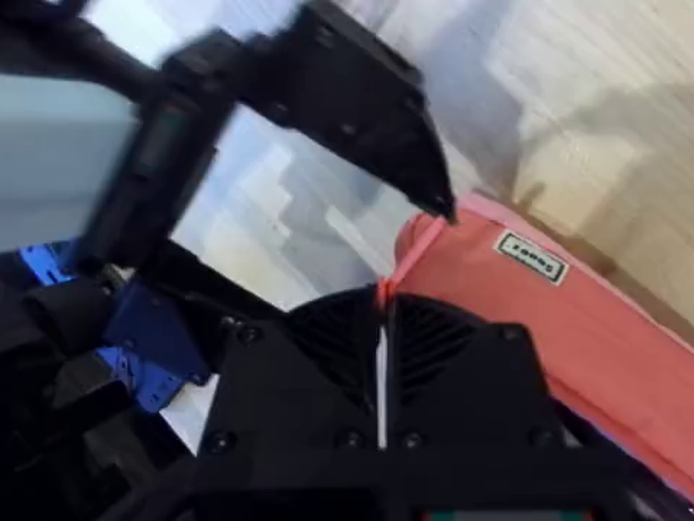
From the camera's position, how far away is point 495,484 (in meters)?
0.097

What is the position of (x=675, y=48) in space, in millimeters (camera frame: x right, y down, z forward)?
(165, -107, 255)

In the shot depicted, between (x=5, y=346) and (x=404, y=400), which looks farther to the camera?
(x=5, y=346)

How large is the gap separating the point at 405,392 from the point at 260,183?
282 millimetres

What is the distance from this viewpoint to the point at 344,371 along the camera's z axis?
142 millimetres

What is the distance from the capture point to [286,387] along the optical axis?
12.7 cm

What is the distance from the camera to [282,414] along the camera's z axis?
119mm

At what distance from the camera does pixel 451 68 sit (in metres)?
0.307

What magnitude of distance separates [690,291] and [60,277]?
19.37 inches

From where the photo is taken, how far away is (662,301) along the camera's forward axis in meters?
0.282

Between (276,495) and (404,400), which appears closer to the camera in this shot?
(276,495)

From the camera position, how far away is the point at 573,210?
293 mm

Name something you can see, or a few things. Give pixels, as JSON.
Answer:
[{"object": "bag", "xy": [602, 348]}]

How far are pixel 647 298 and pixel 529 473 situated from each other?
230mm

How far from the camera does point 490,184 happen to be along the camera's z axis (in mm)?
311

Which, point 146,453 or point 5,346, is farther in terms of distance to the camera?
point 146,453

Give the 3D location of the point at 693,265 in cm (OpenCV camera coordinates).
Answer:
(18.4, 0.3, 27.1)

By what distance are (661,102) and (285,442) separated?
0.260 metres
